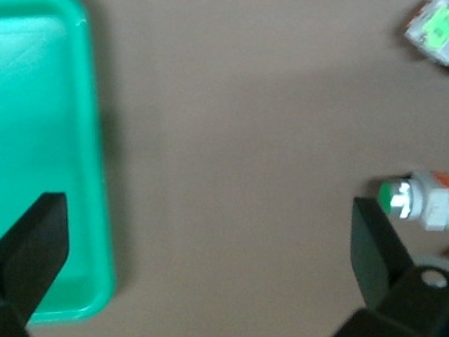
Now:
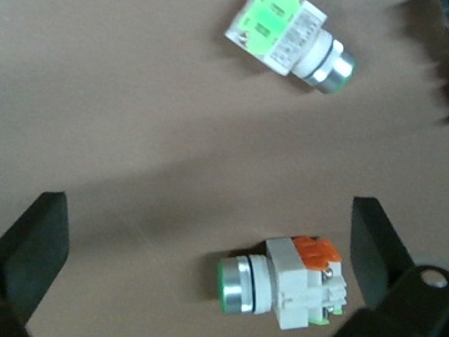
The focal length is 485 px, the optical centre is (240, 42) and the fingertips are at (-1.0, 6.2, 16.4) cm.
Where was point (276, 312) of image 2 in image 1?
[424, 216]
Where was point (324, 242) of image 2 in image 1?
out of view
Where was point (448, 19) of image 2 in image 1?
out of view
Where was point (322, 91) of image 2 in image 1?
out of view
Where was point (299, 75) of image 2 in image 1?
out of view
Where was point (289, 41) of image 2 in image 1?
out of view
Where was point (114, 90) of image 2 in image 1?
[325, 63]
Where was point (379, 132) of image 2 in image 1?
out of view
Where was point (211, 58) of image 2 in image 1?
[391, 46]
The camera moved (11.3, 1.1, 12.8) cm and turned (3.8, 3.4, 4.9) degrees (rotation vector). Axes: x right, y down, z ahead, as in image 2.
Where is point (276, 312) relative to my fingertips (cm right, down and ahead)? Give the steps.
In image 1: (424, 216)
Lens distortion: small
With the camera's turn undone = (424, 216) rotated by (-3.8, -3.4, -4.9) degrees = (411, 234)
Disparity in x = 411 - 276 = 135 px
Pixels from centre = 411 - 240 = 171 px
Depth = (focal length * move right - pixels from centre * move ahead) / disparity = (485 * 11.3 - 171 * 12.8) / 135 = (5480.5 - 2188.8) / 135 = 3291.7 / 135 = 24.4 cm
Right of the camera = (x - centre x) * depth / focal length = (276 - 240) * 24.4 / 485 = 1.8 cm
Down from the camera = (y - centre y) * depth / focal length = (312 - 42) * 24.4 / 485 = 13.6 cm
Offset = (right, down, depth) - fingertips = (1.8, 13.6, 24.4) - (-1.0, 6.2, 16.4) = (2.8, 7.4, 8.0) cm
Between the fingers? no
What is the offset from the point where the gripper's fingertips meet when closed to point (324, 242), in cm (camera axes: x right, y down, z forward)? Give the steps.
In image 1: out of view, so can't triangulate
Estimated depth: about 26.2 cm
Right of the camera = (x - centre x) * depth / focal length = (324 - 240) * 26.2 / 485 = 4.5 cm
Down from the camera = (y - centre y) * depth / focal length = (242 - 42) * 26.2 / 485 = 10.8 cm
Offset = (right, down, depth) - fingertips = (4.5, 10.8, 26.2) - (-1.0, 6.2, 16.4) = (5.5, 4.6, 9.8) cm
Between the fingers? no
